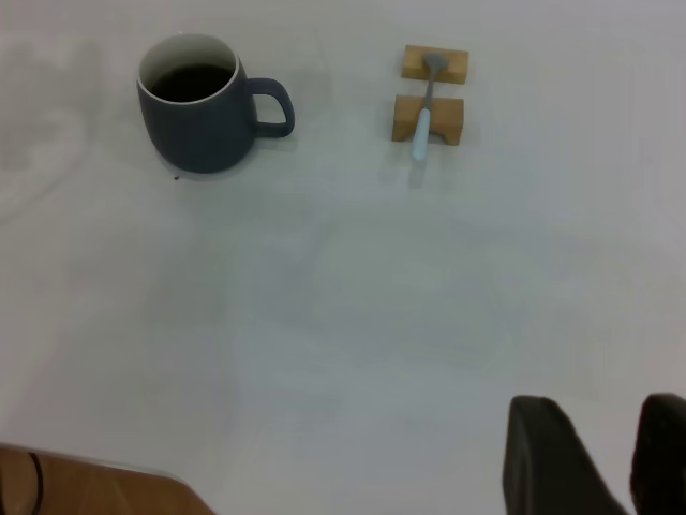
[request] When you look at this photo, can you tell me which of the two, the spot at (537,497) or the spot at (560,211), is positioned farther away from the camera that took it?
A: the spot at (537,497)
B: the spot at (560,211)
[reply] B
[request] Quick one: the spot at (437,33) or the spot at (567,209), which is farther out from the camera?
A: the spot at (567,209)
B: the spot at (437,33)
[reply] B
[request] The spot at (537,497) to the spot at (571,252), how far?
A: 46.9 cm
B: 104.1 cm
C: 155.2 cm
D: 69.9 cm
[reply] A
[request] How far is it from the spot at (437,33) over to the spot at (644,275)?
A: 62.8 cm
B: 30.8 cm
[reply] B
